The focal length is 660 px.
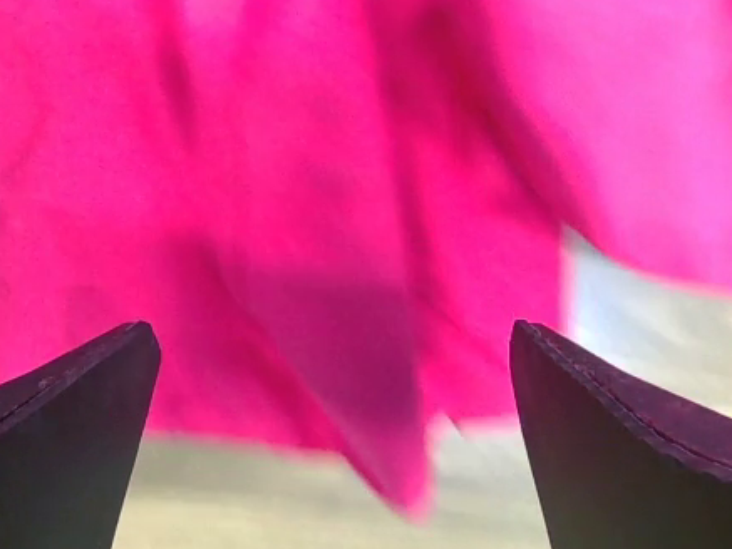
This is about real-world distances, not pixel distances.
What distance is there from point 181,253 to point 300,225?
0.03 m

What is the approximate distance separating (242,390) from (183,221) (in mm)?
51

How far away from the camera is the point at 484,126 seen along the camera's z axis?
0.575 feet

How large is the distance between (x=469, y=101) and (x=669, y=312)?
9.2cm

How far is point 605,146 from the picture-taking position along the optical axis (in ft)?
0.58

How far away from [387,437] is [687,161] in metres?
0.12

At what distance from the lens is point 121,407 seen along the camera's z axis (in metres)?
0.13

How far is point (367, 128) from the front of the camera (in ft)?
0.55

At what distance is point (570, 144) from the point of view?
174 mm

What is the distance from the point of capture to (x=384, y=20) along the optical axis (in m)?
0.16

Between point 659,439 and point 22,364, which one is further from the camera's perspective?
point 22,364

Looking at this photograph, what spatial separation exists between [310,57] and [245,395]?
0.09m

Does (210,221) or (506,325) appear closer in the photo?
(210,221)

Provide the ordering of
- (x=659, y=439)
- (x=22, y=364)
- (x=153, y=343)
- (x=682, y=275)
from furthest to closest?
1. (x=682, y=275)
2. (x=22, y=364)
3. (x=153, y=343)
4. (x=659, y=439)

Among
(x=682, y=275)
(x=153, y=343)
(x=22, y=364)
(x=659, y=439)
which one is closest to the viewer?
(x=659, y=439)

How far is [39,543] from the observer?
0.10 meters

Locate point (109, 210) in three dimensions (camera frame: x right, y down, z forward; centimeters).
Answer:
(-6.4, -1.6, 16.3)

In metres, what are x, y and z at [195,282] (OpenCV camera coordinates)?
(-0.046, 0.002, 0.174)

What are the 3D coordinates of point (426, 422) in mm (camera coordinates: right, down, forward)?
(18, 45, 198)

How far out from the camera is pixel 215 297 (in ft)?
0.58

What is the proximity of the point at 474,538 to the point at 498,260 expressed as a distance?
9.6 cm

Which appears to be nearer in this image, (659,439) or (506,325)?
(659,439)

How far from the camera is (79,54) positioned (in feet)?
0.50
